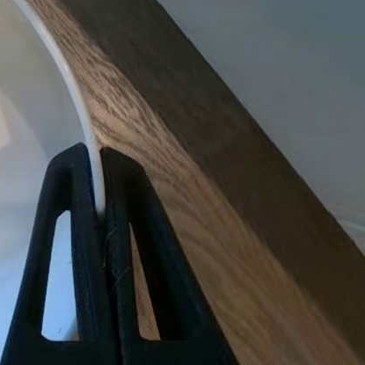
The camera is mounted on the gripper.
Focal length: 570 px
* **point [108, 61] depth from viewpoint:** 625 mm.
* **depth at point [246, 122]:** 681 mm.
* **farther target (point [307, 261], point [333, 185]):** Point [307, 261].
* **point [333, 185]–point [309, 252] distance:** 204 mm.
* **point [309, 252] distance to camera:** 726 mm.
